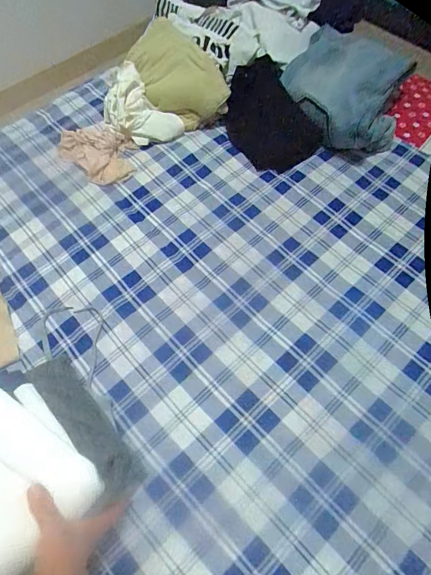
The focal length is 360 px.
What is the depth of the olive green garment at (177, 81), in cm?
85.9
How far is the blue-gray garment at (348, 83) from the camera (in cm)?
84.0
